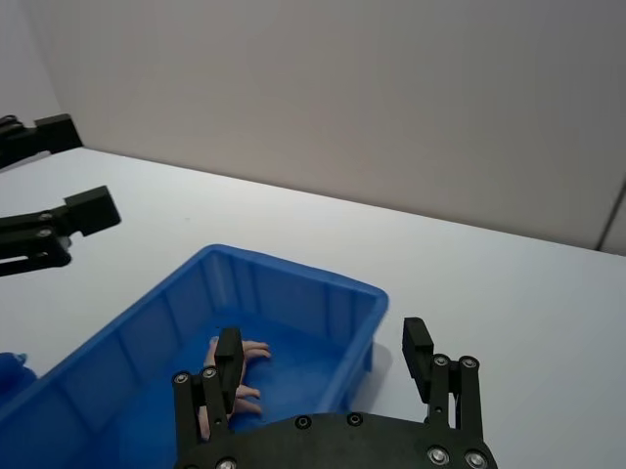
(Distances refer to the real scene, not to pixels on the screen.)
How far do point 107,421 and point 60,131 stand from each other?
8.24 inches

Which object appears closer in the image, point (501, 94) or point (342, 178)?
point (501, 94)

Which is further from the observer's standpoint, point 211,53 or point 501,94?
point 211,53

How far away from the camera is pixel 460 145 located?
1.502 ft

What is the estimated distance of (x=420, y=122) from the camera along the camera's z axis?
46.5 centimetres

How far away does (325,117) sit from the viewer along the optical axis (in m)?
0.52

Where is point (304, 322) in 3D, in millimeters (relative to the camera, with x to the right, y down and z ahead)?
(-6, 79, 347)

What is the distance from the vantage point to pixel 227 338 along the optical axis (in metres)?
0.17

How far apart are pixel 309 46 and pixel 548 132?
0.29m

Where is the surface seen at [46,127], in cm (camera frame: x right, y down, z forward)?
(-14.5, -5.9, 20.9)

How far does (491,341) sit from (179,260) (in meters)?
0.35

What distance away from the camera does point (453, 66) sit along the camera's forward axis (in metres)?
0.42

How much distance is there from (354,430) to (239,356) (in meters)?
0.07

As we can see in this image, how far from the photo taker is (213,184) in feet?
2.03

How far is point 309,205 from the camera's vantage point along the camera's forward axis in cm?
55.0

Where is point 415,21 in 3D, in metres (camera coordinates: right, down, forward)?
(0.112, -0.231, 0.414)

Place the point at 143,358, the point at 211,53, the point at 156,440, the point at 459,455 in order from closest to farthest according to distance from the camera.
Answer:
1. the point at 459,455
2. the point at 156,440
3. the point at 143,358
4. the point at 211,53

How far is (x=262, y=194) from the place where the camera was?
584 mm

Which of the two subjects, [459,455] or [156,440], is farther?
[156,440]

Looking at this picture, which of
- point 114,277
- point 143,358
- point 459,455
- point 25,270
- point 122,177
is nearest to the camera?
point 459,455

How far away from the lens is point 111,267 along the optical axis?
18.09 inches

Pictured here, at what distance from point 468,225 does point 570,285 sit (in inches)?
5.31

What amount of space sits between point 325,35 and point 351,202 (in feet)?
0.71
